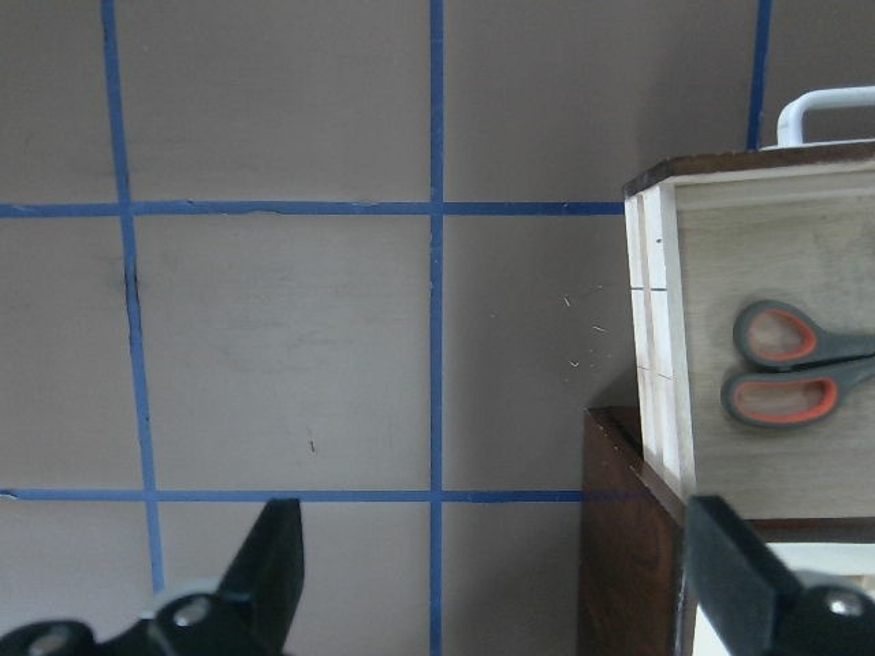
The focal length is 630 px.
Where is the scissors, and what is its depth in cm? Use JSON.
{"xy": [812, 365], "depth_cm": 38.8}
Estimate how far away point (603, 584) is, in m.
0.465
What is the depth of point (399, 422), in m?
0.516
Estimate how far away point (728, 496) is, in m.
0.401
